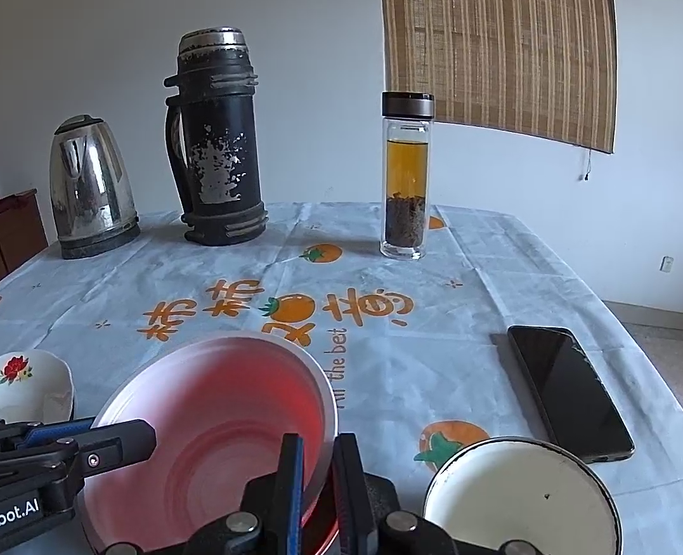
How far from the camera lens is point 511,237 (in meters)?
0.624

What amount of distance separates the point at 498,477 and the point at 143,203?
7.199ft

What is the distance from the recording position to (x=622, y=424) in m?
0.237

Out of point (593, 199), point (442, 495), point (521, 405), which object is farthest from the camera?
point (593, 199)

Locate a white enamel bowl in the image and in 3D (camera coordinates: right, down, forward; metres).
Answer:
(522, 509), at (0.110, 0.129, 0.181)

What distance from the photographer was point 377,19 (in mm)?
1491

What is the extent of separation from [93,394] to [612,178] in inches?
88.46

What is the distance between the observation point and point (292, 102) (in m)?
1.696

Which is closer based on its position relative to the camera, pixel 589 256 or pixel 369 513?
pixel 369 513

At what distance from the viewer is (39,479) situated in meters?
0.072

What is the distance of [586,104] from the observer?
153.0 cm

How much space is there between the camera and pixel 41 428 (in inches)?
4.75

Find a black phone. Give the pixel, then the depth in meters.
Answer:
(566, 392), 0.273 meters

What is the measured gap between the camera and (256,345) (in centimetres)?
17.4

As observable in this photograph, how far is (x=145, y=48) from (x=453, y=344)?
2.063 m

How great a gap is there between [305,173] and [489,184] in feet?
2.935

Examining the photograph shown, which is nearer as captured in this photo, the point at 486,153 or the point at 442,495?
the point at 442,495

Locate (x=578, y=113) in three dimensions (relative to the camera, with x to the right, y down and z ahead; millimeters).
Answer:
(1175, -865, 1564)

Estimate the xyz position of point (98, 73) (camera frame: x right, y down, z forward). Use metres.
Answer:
(-1.266, -1.191, 1.620)
